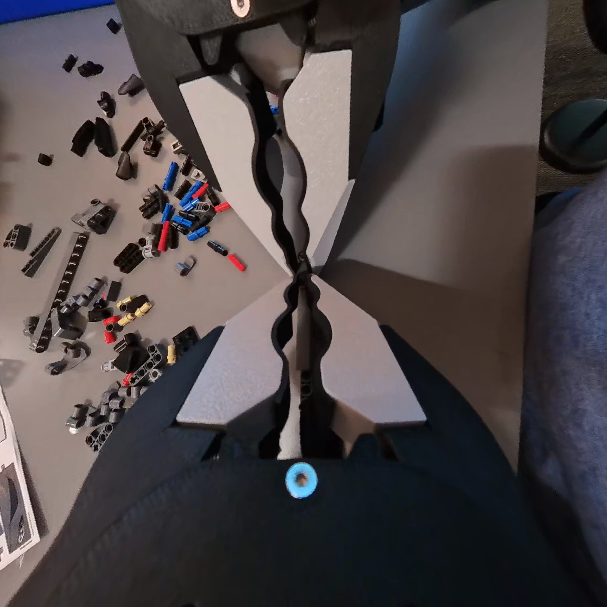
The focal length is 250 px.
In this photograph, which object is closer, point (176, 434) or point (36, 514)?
point (176, 434)

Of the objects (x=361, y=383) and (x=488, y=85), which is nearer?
(x=361, y=383)

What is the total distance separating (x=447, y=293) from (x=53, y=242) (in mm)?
319

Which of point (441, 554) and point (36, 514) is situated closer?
point (441, 554)

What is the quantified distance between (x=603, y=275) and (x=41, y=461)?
1.182 ft

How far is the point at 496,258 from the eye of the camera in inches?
5.66

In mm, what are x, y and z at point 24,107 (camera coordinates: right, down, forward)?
(-290, -204, 265)

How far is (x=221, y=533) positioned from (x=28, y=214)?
0.337m

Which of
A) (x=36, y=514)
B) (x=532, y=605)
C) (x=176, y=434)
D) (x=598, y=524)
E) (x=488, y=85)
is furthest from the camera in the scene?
(x=36, y=514)

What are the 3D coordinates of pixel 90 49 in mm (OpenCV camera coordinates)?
(-213, -254, 255)

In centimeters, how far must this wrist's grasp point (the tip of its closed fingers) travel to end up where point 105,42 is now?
32.5

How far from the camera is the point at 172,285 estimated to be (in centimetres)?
19.1

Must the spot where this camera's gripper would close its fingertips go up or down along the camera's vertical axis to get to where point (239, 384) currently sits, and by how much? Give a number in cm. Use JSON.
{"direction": "down", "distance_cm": 3.9}

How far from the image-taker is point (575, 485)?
0.100 metres

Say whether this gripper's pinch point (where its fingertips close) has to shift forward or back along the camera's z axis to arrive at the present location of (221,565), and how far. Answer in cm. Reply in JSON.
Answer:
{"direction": "back", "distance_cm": 11.2}

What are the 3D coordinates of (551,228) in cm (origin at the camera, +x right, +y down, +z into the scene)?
(12.7, -3.9, 13.0)

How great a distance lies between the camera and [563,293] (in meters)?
0.113

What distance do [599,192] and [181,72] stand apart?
19.1 centimetres

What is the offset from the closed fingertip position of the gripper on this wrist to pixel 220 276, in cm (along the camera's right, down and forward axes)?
(-6.0, -0.4, 3.1)

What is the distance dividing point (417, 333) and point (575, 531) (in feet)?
0.349

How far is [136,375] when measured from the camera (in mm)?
177

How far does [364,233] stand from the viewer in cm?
16.3

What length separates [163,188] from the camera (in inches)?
7.90

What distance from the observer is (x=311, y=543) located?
0.042 metres

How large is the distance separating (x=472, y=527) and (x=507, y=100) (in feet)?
0.716

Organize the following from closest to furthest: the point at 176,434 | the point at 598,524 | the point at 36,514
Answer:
the point at 176,434, the point at 598,524, the point at 36,514

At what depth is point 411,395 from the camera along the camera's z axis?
69 mm
